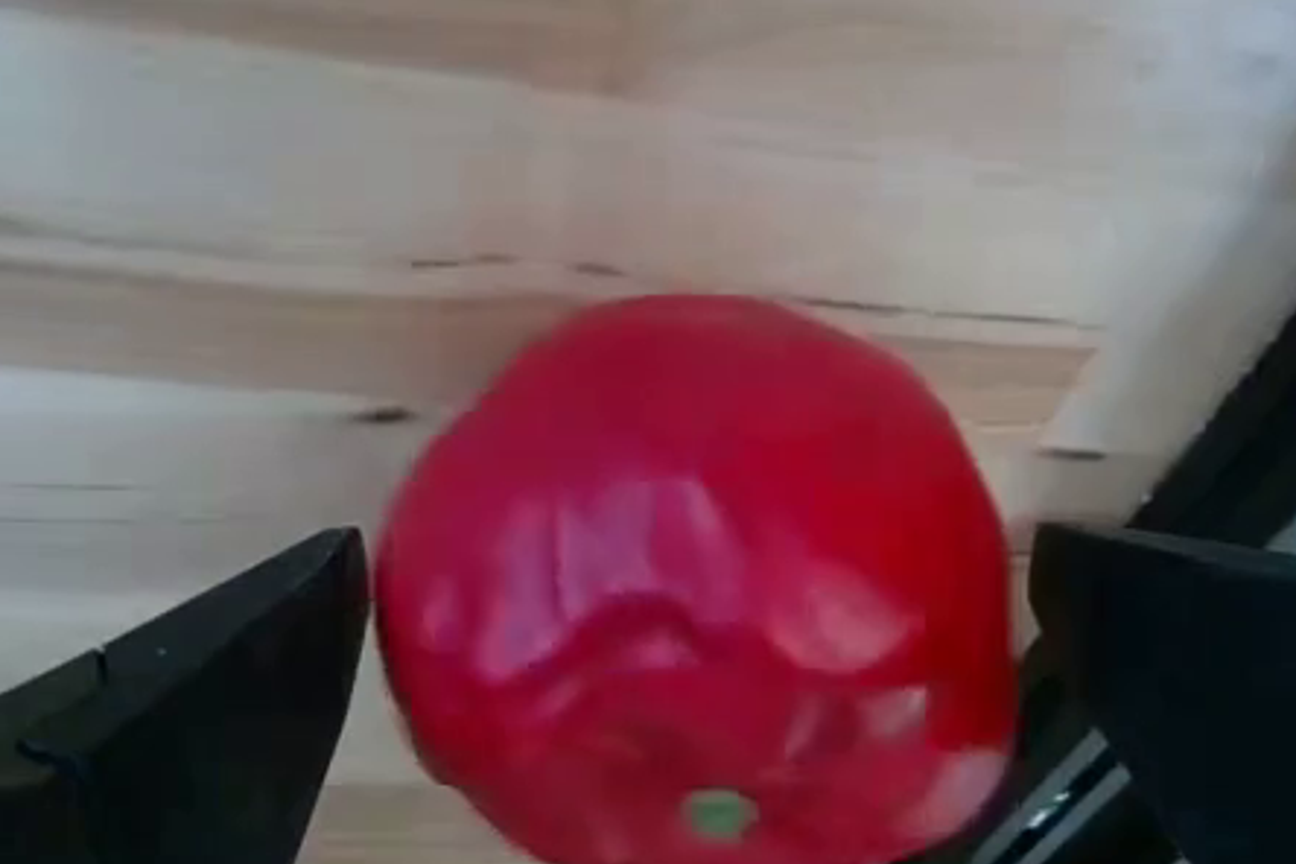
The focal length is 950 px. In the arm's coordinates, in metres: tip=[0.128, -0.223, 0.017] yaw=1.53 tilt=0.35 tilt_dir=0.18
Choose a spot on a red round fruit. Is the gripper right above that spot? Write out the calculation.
Red round fruit: pixel (693, 591)
Spot straight below the gripper: (709, 563)
Offset right in the image ≈ -0.005 m
Offset up in the image ≈ 0.018 m (measured in the arm's xy plane; from this camera angle, the point appears below the landing spot)
Image right, in the arm's axes = (cos(yaw), sin(yaw)) = (cos(1.53), sin(1.53)) = (0.041, 0.999)
Image up, in the arm's axes = (-sin(yaw), cos(yaw)) = (-0.999, 0.041)
Move = offset right · image right + offset up · image up = -0.005 · (0.041, 0.999) + 0.018 · (-0.999, 0.041) = (-0.018, -0.004) m
Goal = tip + move = (0.128, -0.223) + (-0.018, -0.004) = (0.110, -0.227) m
Length of the move = √((-0.018)² + (-0.004)²) = 0.018 m
Lined up (within 0.02 m)? 0.018 < 0.02, so yes
